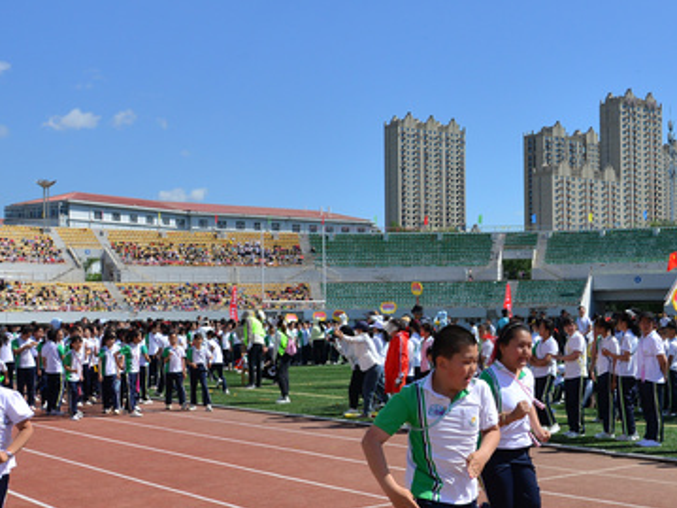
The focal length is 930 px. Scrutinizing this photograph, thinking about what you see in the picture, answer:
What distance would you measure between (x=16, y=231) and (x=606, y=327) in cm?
6026

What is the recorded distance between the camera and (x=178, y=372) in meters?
22.7

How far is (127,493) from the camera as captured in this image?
11.9 meters

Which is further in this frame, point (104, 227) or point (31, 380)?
point (104, 227)

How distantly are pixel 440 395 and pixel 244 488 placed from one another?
730 cm

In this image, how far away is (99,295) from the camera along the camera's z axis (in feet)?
209

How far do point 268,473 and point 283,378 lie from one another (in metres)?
9.95

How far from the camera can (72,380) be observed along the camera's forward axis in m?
21.9

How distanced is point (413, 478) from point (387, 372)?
10.4 metres

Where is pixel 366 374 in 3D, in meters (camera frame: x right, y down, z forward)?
(0.60, 2.51, 19.34)

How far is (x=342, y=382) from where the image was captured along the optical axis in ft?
95.5

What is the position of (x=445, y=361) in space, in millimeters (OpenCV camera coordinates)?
(596, 598, 5135)

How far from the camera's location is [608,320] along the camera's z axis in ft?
52.9

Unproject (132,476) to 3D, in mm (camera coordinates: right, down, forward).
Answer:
(-2755, 3070, 13245)

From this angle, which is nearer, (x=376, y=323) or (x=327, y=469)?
(x=327, y=469)

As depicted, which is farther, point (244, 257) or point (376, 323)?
point (244, 257)

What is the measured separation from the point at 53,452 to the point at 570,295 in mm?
51536

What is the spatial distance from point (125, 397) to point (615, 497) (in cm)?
1530

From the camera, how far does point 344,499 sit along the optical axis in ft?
36.1

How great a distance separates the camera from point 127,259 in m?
70.8

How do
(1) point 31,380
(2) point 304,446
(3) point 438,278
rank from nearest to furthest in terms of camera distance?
(2) point 304,446, (1) point 31,380, (3) point 438,278

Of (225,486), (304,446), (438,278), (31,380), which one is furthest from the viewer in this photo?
(438,278)

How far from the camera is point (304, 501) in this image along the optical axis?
1097 cm
